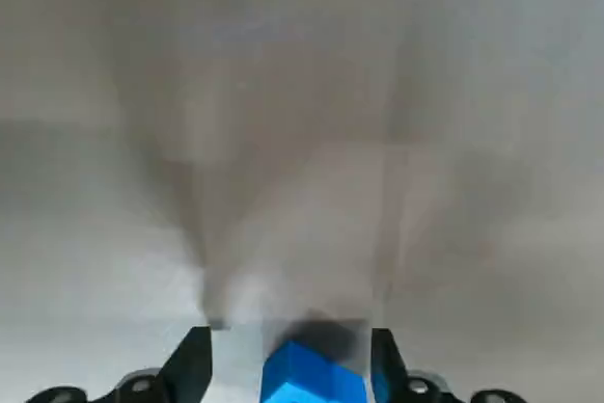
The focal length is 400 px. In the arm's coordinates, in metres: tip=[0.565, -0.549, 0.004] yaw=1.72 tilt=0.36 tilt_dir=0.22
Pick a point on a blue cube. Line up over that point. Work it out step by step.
Blue cube: pixel (314, 394)
Where the gripper would land: (292, 344)
Error right in the picture ≈ 0.009 m
Error up in the picture ≈ -0.010 m
Picture right, in the arm's axes = (cos(yaw), sin(yaw)) = (cos(1.72), sin(1.72)) = (-0.149, 0.989)
Picture up, in the arm's axes = (-sin(yaw), cos(yaw)) = (-0.989, -0.149)
Move = error right × picture right + error up × picture up = 0.009 × (-0.149, 0.989) + (-0.010) × (-0.989, -0.149) = (0.009, 0.010) m
Target = tip + move = (0.565, -0.549) + (0.009, 0.010) = (0.574, -0.539) m
Distance to move = √(0.009² + 0.010²) = 0.013 m
Lined up before moving (within 0.02 m)? 0.013 < 0.02, so yes
